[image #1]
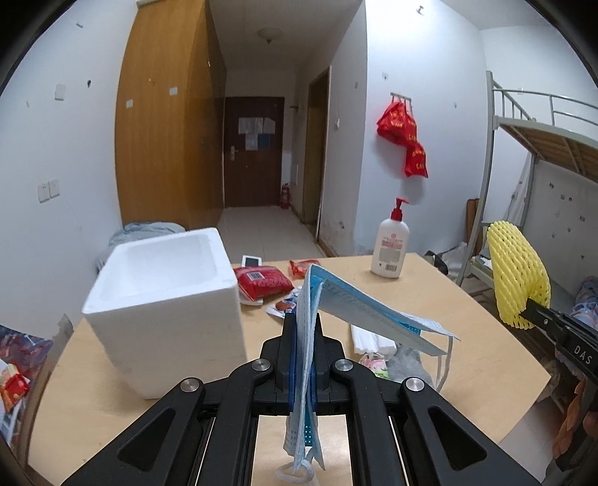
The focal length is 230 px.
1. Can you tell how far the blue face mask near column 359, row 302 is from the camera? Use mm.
108 millimeters.
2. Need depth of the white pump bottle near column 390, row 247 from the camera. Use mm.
515 millimeters.
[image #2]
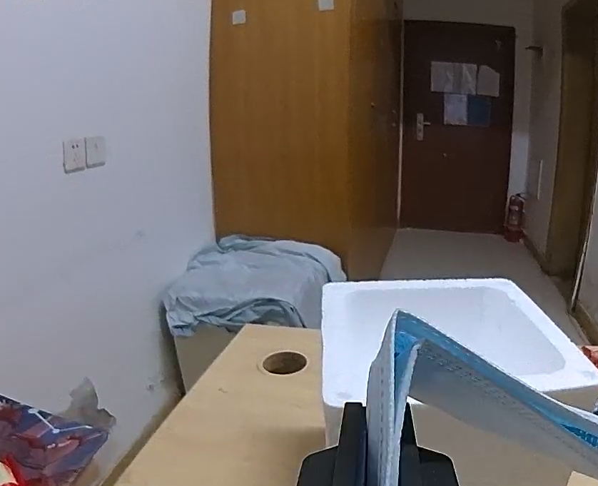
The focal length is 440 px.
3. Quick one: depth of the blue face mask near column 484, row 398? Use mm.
97 millimeters.
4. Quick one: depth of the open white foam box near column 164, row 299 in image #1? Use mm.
181 millimeters.
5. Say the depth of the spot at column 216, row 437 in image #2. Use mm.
425 millimeters.
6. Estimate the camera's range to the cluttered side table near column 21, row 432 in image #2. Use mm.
419 millimeters.
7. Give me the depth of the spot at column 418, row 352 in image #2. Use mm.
94 millimeters.
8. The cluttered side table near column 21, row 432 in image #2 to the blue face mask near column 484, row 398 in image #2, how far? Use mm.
537 millimeters.
